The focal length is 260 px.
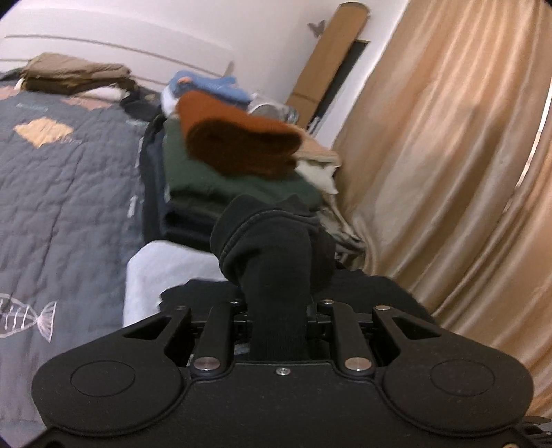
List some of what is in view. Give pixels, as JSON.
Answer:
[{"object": "bed", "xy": [59, 193]}]

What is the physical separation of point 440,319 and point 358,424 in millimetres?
1018

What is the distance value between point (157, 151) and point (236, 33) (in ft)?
4.81

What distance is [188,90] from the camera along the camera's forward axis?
470 millimetres

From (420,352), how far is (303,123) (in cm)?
170.9

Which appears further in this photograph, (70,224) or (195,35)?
(195,35)

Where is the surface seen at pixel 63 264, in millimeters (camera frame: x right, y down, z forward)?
(-273, 44, 230)

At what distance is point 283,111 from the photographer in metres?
1.57

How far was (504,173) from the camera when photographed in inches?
24.20

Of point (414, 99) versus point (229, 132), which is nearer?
point (229, 132)

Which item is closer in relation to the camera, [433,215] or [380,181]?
[433,215]

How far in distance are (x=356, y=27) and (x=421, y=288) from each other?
1.64m

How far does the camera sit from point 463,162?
2.521ft

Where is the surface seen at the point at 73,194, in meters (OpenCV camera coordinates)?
(-0.369, -0.060, 0.338)

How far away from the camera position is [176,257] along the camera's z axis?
0.871 feet

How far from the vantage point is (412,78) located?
99.7 cm

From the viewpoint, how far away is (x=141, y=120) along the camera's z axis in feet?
2.90

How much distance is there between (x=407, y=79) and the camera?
1.03 m
